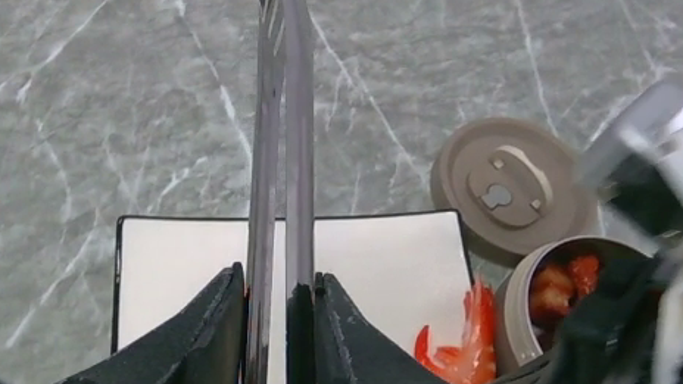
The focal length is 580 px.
If this photo were flipped horizontally, would the greyish-brown lid at (502, 171) appear on the left or right side of the gripper? Format: JSON -> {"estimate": "left"}
For someone looking through this camera's viewfinder, is the greyish-brown lid at (502, 171) on their right or left? Format: JSON -> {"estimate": "right"}
